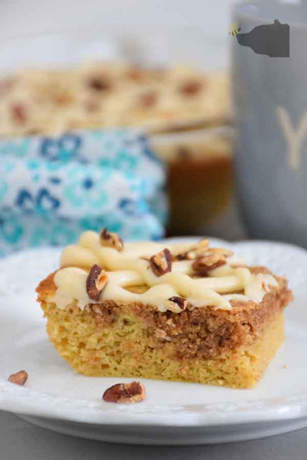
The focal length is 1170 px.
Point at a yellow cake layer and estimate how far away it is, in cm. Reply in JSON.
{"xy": [148, 350], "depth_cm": 35.5}
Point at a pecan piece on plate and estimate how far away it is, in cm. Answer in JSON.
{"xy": [125, 393], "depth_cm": 32.9}
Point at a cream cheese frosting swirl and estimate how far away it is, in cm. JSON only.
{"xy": [144, 275], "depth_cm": 35.2}
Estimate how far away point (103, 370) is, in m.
0.36
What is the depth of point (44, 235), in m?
0.46
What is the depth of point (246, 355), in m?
0.34
